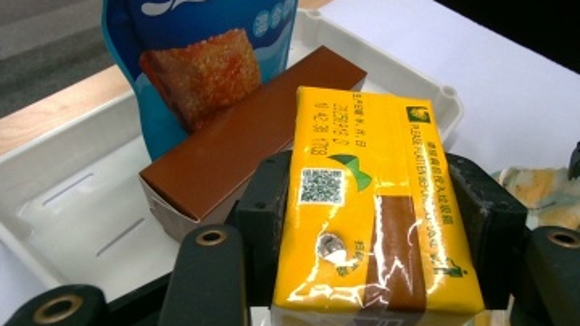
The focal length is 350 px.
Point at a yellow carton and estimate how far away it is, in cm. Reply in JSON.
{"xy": [377, 292], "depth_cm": 7.0}
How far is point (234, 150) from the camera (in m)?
0.217
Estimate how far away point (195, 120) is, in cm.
24.0
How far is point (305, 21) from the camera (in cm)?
36.8
